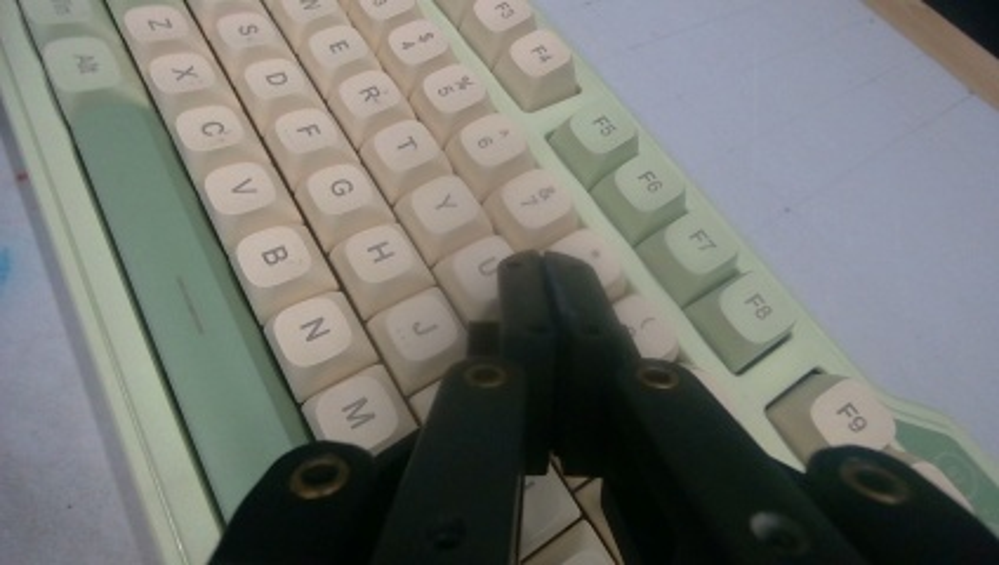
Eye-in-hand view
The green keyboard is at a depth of 11 centimetres.
